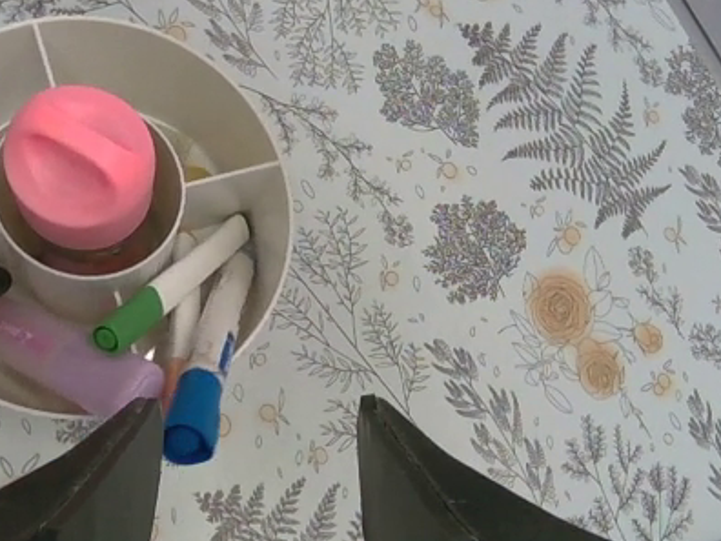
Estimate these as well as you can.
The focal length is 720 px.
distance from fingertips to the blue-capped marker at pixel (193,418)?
~2.3 inches
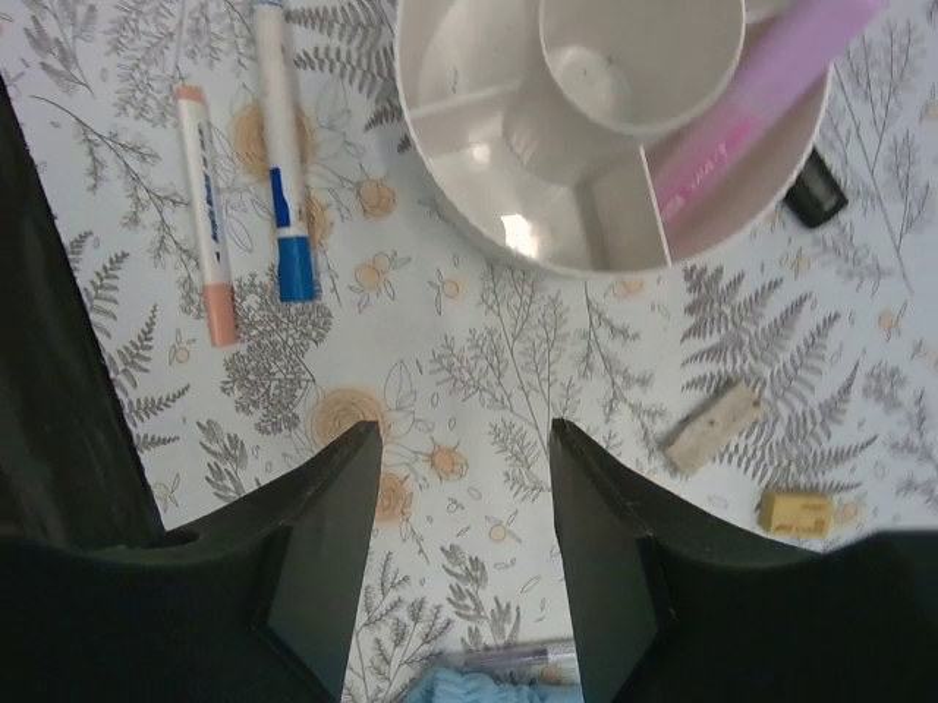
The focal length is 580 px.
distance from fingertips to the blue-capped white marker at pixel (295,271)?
~6.3 inches
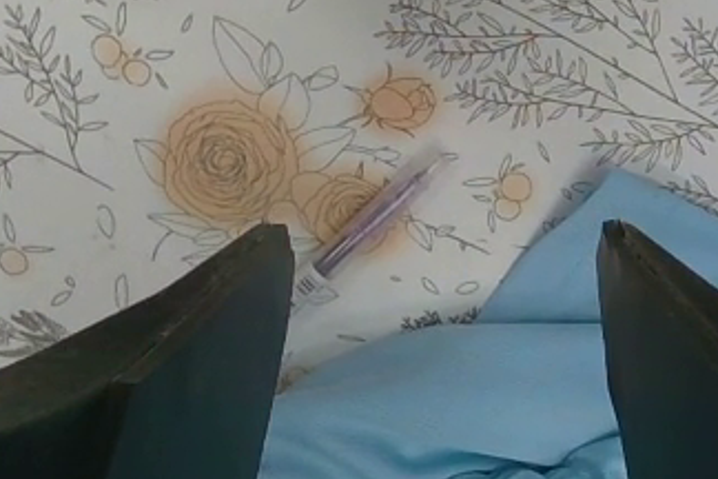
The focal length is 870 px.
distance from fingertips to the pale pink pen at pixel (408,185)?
~4.5 inches
